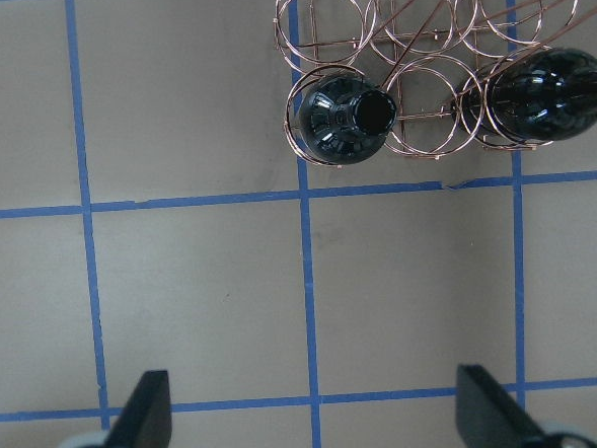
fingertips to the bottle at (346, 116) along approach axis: 14.2 centimeters
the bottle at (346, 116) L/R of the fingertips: Right
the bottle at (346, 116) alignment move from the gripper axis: Right by 3.2 centimeters; up by 10.1 centimeters
